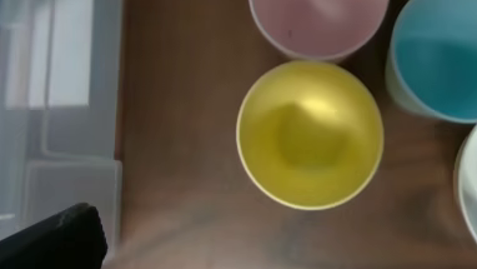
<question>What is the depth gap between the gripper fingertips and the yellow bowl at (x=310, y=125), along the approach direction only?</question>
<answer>183 mm</answer>
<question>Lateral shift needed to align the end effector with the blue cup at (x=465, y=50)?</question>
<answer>Right 118 mm</answer>
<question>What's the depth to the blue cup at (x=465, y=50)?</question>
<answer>276 mm</answer>
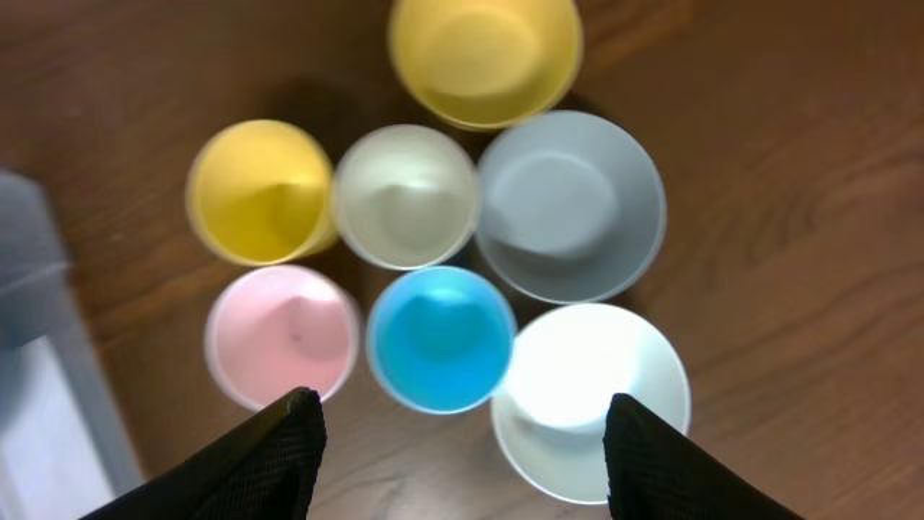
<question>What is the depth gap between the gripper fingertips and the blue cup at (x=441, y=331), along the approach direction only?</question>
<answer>203 mm</answer>
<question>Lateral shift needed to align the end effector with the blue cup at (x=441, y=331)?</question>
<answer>Left 13 mm</answer>
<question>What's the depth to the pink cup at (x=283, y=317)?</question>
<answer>321 mm</answer>
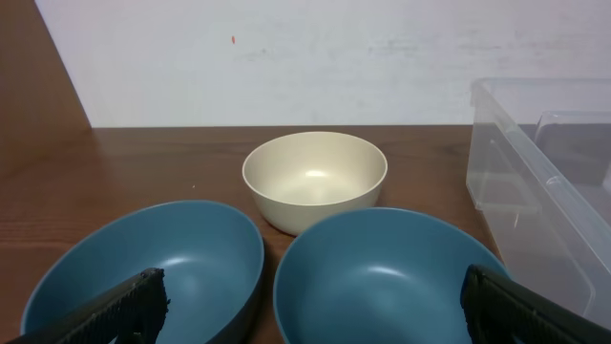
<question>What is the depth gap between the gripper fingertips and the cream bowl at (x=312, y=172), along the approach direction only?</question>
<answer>335 mm</answer>
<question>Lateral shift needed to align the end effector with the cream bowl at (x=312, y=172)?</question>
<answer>Right 7 mm</answer>
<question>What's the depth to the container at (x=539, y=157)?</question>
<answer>218 mm</answer>
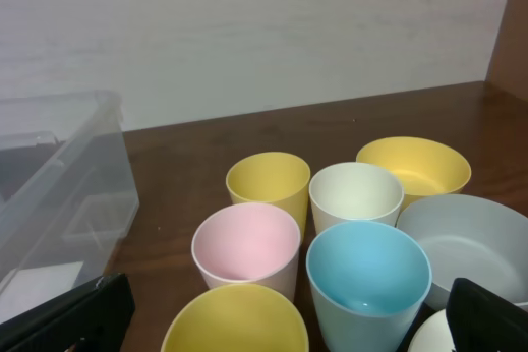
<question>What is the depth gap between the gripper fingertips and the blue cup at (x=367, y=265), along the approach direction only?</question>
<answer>131 mm</answer>
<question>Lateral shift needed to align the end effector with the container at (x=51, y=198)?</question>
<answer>Left 171 mm</answer>
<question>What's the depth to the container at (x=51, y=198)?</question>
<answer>238 mm</answer>
